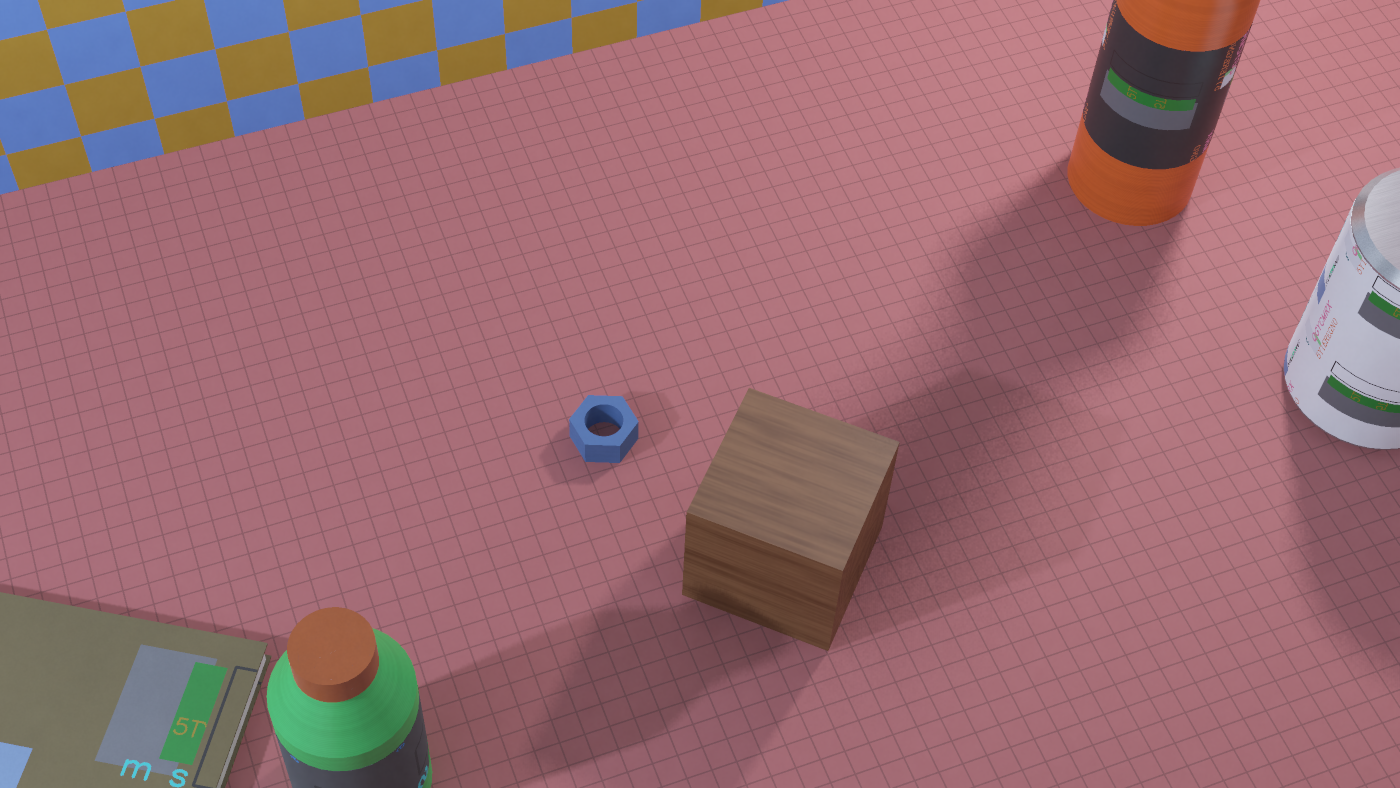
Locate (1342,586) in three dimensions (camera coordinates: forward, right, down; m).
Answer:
(0.841, 0.268, 0.080)

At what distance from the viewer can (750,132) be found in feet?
3.204

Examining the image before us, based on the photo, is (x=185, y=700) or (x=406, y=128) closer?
(x=185, y=700)

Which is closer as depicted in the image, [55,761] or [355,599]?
[55,761]

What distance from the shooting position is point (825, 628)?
80.2cm

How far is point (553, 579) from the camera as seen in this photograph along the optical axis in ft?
2.723

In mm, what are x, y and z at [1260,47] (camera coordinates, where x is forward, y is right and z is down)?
(1022, 284, -175)

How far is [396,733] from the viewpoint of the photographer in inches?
27.85

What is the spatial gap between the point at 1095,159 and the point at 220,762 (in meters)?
0.471

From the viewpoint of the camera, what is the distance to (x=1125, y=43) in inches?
34.37

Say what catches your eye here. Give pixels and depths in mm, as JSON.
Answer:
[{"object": "nut", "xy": [598, 414], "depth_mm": 870}]

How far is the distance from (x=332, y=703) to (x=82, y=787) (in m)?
0.132

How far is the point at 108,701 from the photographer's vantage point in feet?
2.555

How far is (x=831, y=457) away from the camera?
0.792m

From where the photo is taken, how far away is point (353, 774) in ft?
2.338

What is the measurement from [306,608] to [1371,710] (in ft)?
1.412

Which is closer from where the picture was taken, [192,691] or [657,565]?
[192,691]

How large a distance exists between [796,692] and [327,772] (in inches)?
7.64
